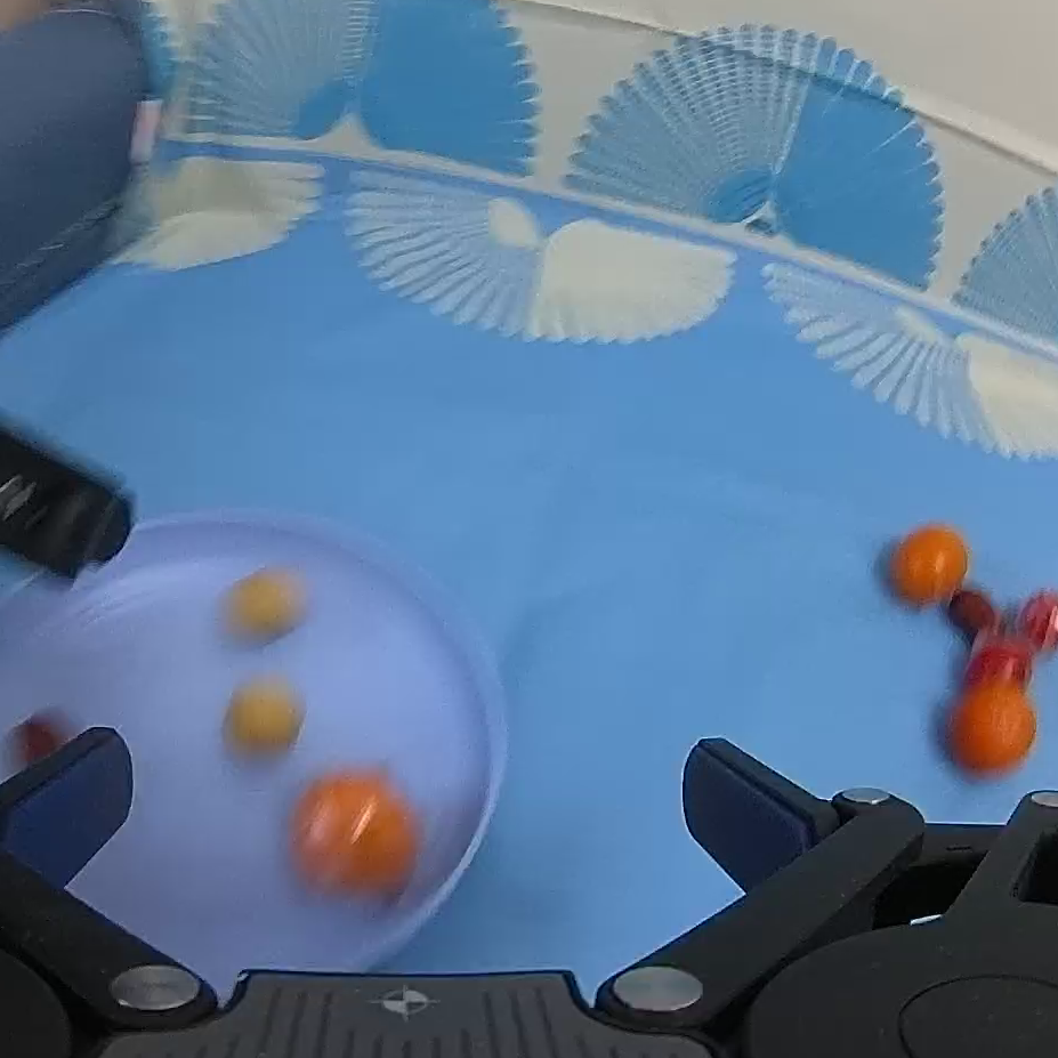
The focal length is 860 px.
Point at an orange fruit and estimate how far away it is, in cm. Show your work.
Position in the image: (354, 832)
Edge pixels: (290, 819), (422, 844)
Span in pixels = sqrt((422 - 290)^2 + (844 - 819)^2) = 134 px
Physical span: about 4.0 cm
Depth = focal length * physical span / span in pixels = 860 * 4.0 / 134 = 25.7 cm
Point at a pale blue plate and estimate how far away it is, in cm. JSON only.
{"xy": [417, 644], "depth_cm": 31.3}
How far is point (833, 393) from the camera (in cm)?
46.3
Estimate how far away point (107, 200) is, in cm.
55.9
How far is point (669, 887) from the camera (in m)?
0.260
